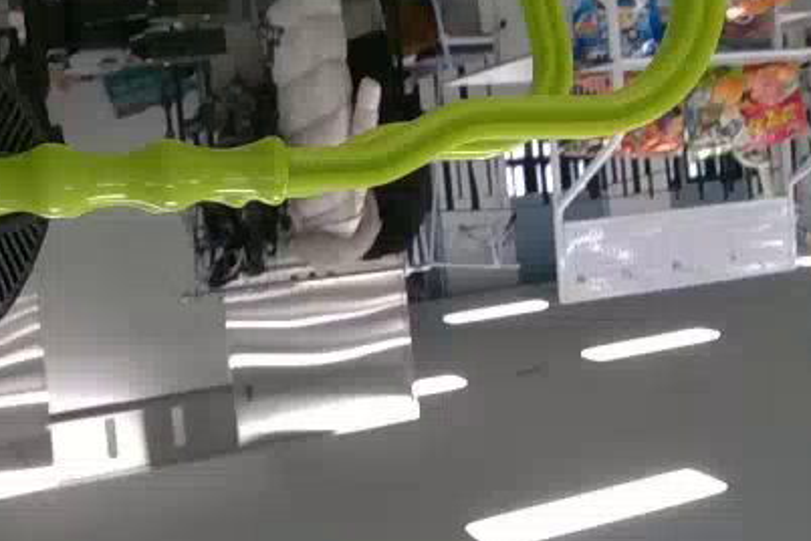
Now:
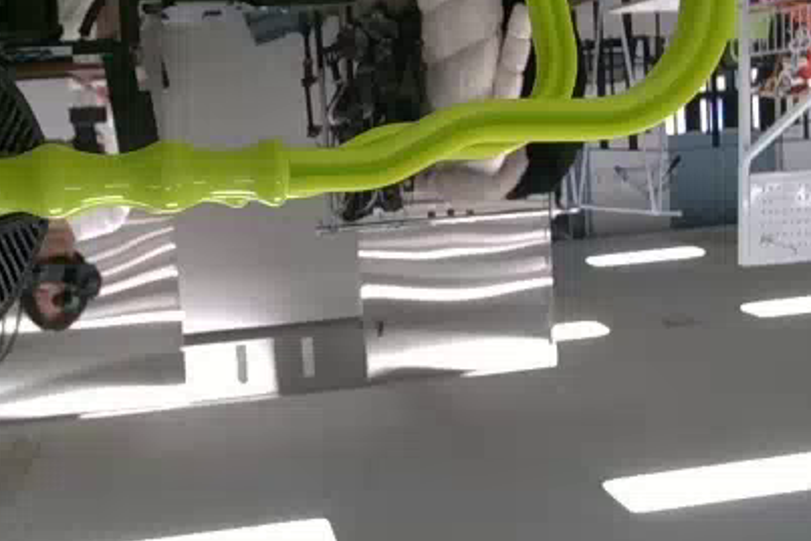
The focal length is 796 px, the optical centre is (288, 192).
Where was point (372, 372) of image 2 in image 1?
[243, 438]
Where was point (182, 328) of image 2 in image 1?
[48, 408]
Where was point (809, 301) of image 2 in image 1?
[639, 343]
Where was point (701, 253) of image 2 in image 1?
[545, 305]
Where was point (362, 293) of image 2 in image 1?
[230, 362]
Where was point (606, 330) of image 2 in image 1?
[464, 382]
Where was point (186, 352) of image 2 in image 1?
[53, 430]
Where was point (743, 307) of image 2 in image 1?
[583, 353]
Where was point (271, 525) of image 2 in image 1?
out of view
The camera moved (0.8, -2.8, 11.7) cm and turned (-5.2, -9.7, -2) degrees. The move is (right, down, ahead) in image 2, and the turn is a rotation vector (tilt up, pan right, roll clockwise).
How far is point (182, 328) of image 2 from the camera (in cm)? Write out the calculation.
In image 1: (48, 408)
Lens distortion: small
Corrected for the turn = (48, 408) rotated by (5.2, 9.7, 2) degrees = (187, 320)
Parallax in y = 320 - 328 = -8 px, too small to triangulate
Depth ≈ 404.9 cm
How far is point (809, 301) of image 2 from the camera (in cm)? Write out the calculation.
In image 1: (639, 343)
Lens distortion: small
Corrected for the turn = (639, 343) rotated by (5.2, 9.7, 2) degrees = (803, 295)
Parallax in x = 803 - 809 = -6 px, too small to triangulate
Depth ≈ 587.1 cm
